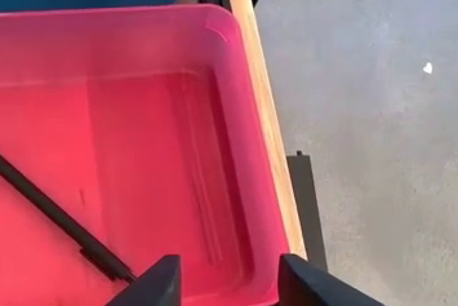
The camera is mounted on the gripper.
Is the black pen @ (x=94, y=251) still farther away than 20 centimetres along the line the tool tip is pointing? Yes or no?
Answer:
No
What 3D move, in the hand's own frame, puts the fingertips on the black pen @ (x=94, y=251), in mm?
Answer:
78 millimetres left; 73 millimetres down; 150 millimetres forward
